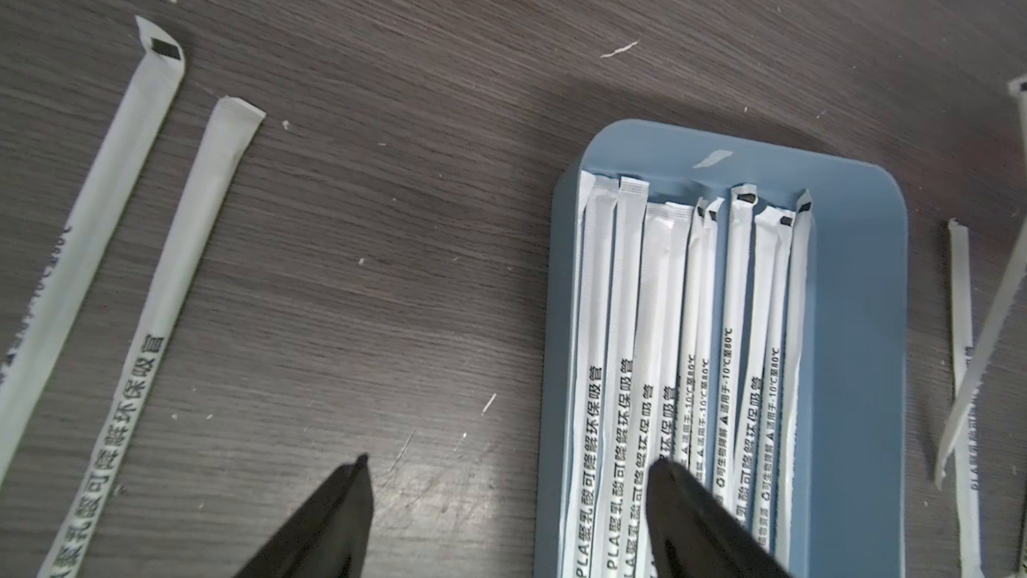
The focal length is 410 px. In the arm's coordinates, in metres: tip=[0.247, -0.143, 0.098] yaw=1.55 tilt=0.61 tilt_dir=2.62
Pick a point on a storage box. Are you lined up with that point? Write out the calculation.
Storage box: pixel (847, 511)
Where the gripper would land if lowered vertically: (434, 395)
Gap right in the image ≈ 0.226 m
Gap up in the image ≈ -0.074 m
Image right, in the arm's axes = (cos(yaw), sin(yaw)) = (cos(1.55), sin(1.55)) = (0.021, 1.000)
Image up, in the arm's axes = (-sin(yaw), cos(yaw)) = (-1.000, 0.021)
Move = gap right × image right + gap up × image up = 0.226 × (0.021, 1.000) + (-0.074) × (-1.000, 0.021) = (0.079, 0.224) m
Goal = tip + move = (0.247, -0.143) + (0.079, 0.224) = (0.326, 0.081) m
Length of the move = √(0.079² + 0.224²) = 0.238 m
Lined up (within 0.02 m)? 0.238 ≥ 0.02, so no
